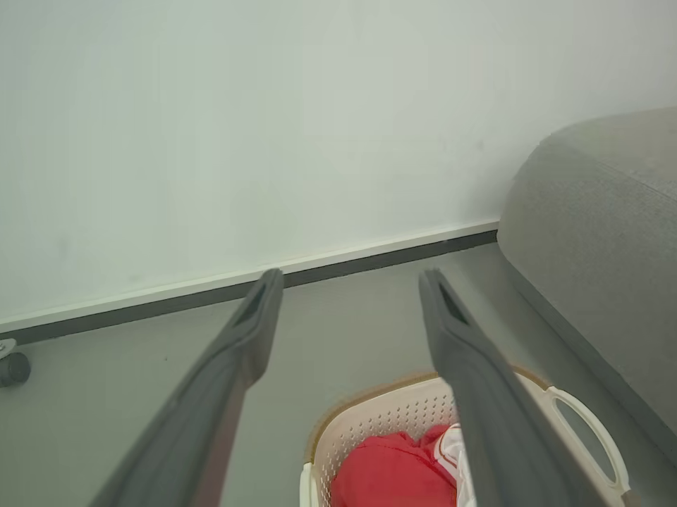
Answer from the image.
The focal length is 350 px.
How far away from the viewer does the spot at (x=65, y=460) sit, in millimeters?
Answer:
469
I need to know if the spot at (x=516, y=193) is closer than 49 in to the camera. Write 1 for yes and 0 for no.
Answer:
1
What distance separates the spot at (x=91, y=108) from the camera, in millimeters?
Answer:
462
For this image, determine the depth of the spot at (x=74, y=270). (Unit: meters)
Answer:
0.582
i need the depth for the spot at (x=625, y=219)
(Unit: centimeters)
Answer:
39.3
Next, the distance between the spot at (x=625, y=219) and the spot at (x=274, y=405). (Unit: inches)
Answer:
21.5
